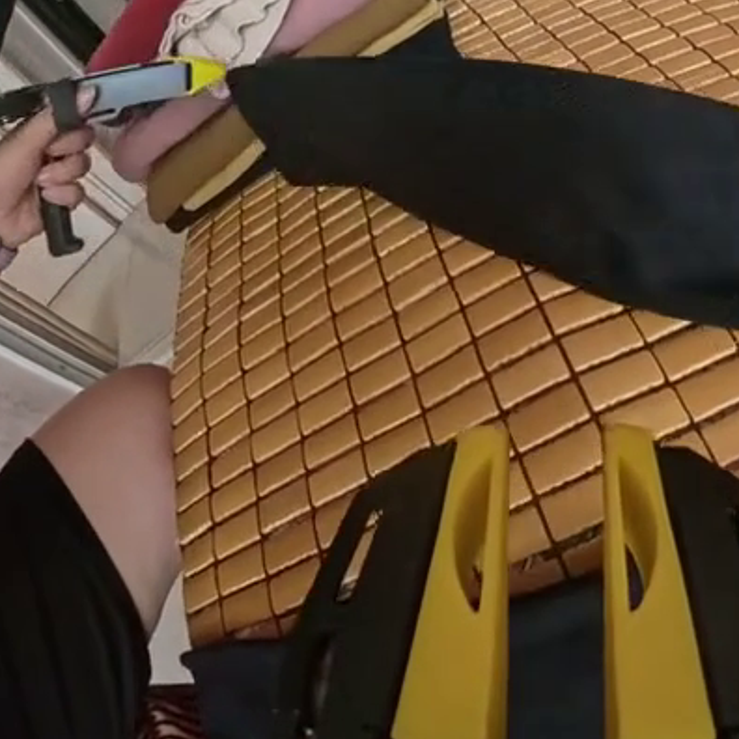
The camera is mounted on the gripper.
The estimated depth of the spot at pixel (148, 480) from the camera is 36 centimeters.
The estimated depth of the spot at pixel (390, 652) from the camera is 7 centimeters.
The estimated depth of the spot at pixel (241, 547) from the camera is 28 centimeters.
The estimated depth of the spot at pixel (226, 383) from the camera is 34 centimeters.
